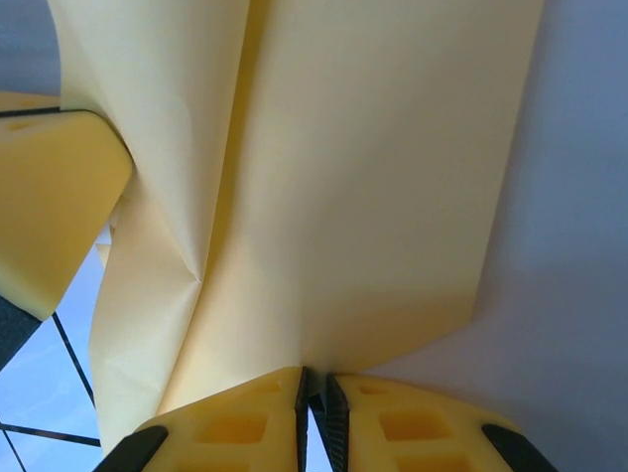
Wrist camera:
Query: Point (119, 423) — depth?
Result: 13.2 centimeters
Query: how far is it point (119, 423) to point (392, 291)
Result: 11.3 centimeters
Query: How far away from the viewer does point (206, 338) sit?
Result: 10.3 centimeters
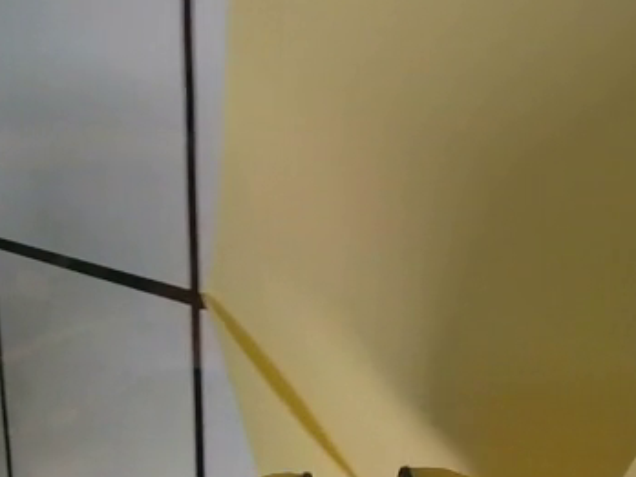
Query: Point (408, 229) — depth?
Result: 11.8 centimeters
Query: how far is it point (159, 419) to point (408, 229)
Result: 10.5 centimeters
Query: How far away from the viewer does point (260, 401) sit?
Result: 15.9 centimeters
